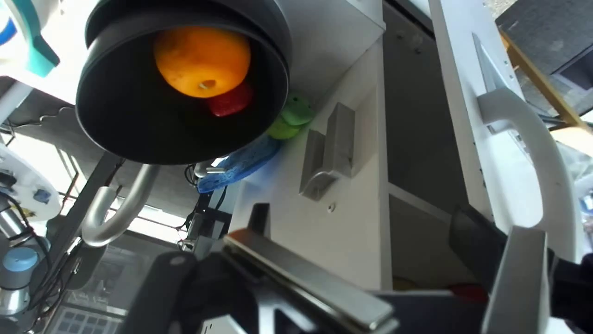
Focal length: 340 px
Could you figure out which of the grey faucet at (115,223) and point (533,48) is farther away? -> Probably point (533,48).
